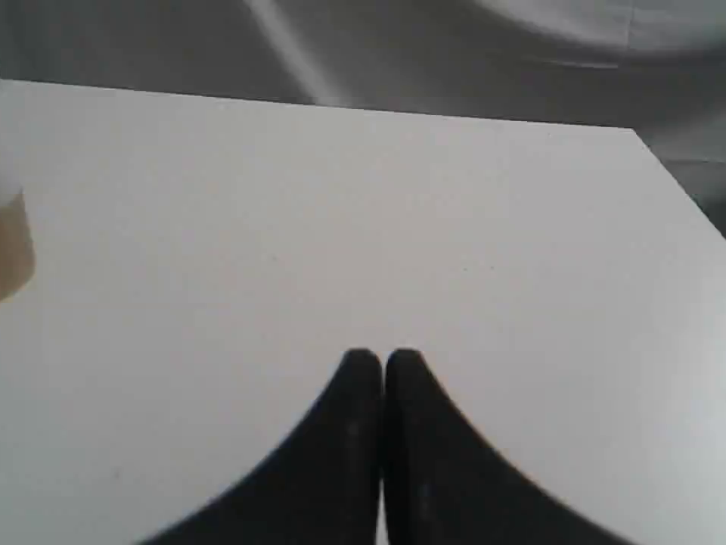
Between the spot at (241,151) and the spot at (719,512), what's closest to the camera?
The spot at (719,512)
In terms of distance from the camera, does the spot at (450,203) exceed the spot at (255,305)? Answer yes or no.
Yes
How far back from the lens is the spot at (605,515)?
31.7 centimetres
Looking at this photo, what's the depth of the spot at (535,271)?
48.1 centimetres
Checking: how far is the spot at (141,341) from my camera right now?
36.5 centimetres
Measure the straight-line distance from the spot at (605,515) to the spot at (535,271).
20.0 centimetres
